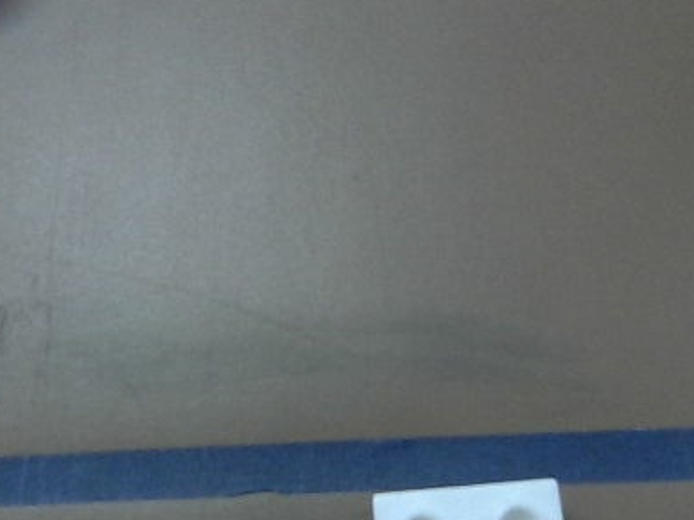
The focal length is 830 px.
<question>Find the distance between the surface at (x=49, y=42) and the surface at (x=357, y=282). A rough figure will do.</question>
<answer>approximately 4 in</answer>
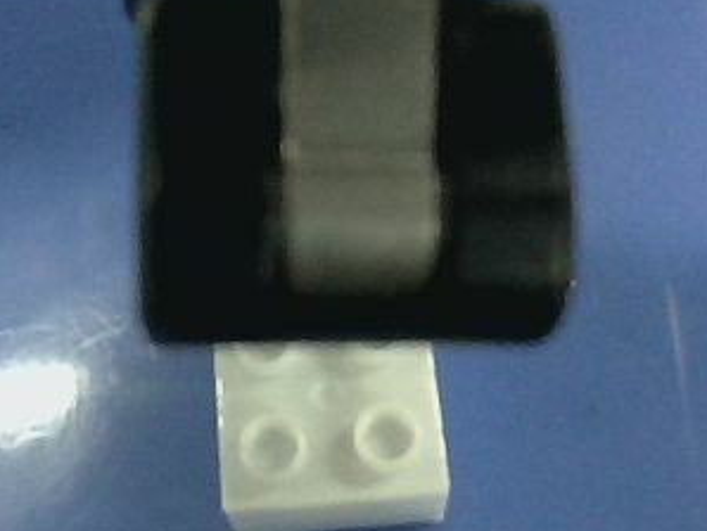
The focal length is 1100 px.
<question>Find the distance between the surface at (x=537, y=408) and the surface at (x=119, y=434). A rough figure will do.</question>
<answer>approximately 3 in</answer>
